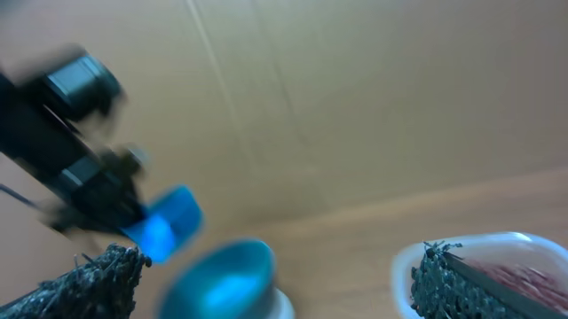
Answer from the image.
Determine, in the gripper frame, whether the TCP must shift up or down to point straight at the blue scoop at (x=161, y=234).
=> down
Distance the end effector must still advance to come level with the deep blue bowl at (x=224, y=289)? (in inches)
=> 10.1 inches
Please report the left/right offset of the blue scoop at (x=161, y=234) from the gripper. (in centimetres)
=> 13.9 centimetres left
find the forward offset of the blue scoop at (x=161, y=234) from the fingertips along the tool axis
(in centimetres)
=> 19.0 centimetres
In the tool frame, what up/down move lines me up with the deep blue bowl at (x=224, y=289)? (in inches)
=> 12.2 inches down
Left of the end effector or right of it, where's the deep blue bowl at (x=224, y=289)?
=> left
